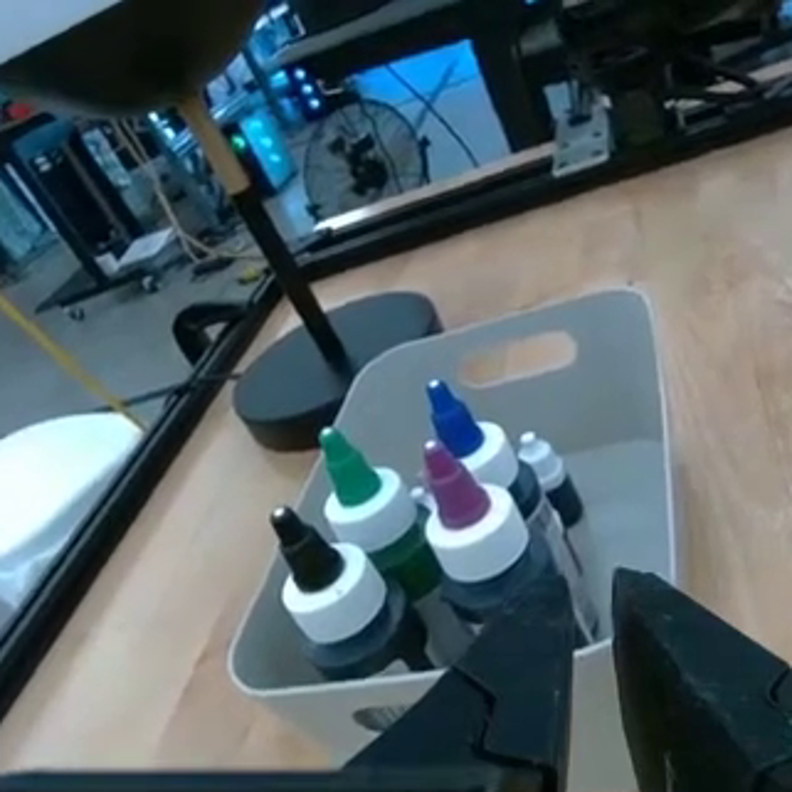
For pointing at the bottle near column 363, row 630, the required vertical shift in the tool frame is down.
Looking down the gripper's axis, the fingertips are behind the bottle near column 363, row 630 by 10.6 cm.
